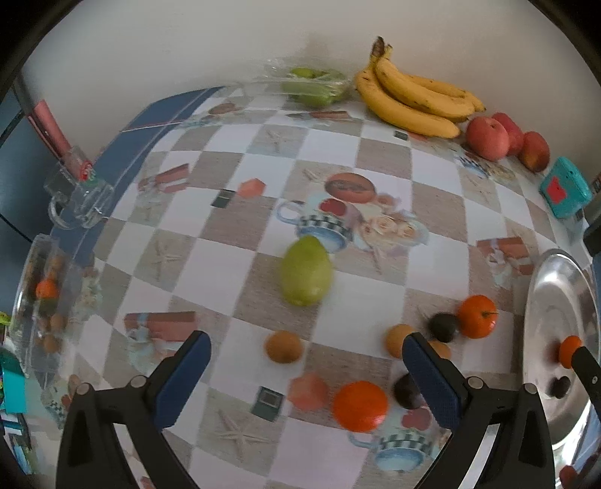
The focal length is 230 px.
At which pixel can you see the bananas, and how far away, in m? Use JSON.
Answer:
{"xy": [409, 94], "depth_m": 0.227}

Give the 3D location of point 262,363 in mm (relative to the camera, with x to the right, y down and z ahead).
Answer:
(-32, 75, 163)

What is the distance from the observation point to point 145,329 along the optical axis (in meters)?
0.18

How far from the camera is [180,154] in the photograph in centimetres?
26.9

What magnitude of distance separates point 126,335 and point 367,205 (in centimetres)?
27.8

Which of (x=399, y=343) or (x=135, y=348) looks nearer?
(x=399, y=343)

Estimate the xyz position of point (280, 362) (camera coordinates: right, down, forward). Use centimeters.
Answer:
(-1.7, 6.9, 15.2)

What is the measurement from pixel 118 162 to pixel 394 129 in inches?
19.14

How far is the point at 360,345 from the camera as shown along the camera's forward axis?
16.5 cm

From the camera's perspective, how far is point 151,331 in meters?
0.18

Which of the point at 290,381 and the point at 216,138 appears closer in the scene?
the point at 290,381

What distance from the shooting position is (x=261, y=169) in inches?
9.62

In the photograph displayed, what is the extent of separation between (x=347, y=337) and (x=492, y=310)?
0.405 ft

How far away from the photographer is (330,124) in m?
0.27

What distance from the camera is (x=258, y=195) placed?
0.753 ft

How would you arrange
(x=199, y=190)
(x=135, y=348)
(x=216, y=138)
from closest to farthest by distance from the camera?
(x=135, y=348) < (x=199, y=190) < (x=216, y=138)

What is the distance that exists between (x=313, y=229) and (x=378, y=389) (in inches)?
5.67

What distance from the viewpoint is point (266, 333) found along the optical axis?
0.568 feet
